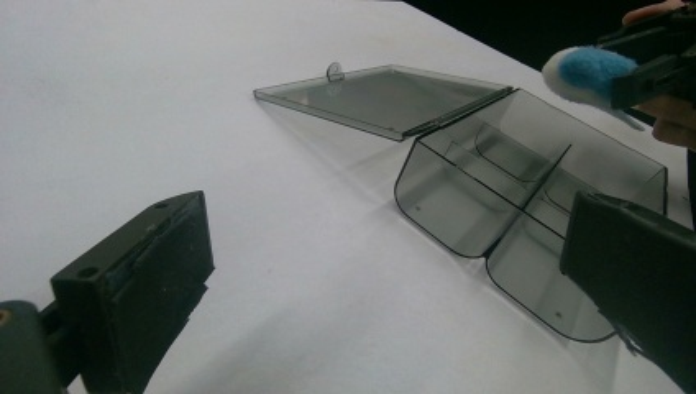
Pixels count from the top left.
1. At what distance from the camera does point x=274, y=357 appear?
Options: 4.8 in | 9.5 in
4.8 in
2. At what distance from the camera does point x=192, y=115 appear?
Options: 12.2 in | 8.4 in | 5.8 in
8.4 in
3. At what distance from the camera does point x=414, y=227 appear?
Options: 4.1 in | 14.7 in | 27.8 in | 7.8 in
7.8 in
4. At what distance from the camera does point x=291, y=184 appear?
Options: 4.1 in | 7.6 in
7.6 in
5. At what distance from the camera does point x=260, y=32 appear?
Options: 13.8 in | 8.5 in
13.8 in
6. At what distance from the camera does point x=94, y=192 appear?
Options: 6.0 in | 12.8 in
6.0 in
